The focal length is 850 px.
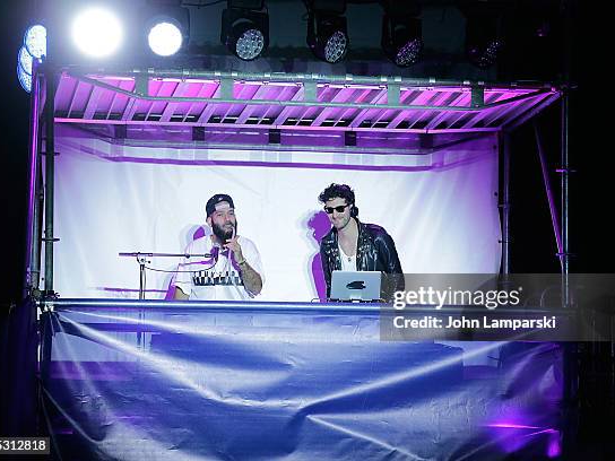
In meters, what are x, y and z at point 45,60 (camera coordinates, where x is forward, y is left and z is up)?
(6.86, 2.10, 1.36)

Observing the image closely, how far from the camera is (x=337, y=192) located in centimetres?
969

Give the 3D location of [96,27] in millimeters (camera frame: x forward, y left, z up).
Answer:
(7233, 1784, 1717)

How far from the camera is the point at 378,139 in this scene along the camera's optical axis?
9.72m

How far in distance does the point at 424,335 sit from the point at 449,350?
22 centimetres

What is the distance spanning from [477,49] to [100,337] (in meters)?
4.44

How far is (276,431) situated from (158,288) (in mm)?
3659

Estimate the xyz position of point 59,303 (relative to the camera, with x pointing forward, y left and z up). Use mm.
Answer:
(5739, 1665, -489)

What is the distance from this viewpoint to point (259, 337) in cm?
592

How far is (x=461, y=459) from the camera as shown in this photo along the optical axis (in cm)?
600

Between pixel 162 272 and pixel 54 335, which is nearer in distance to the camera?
pixel 54 335

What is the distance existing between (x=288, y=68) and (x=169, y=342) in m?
3.44

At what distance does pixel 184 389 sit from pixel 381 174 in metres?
4.54

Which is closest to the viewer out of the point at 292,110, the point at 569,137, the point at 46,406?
the point at 46,406

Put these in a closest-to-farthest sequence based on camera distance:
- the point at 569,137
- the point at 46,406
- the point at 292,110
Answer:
the point at 46,406 → the point at 569,137 → the point at 292,110

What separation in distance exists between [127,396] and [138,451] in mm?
383

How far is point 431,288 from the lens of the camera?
962 centimetres

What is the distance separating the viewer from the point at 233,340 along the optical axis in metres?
5.90

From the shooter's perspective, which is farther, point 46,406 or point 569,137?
point 569,137

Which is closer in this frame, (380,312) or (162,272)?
(380,312)

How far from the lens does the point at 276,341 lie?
19.5ft

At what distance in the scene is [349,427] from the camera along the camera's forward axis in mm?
5985

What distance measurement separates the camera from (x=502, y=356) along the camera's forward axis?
6.09 m
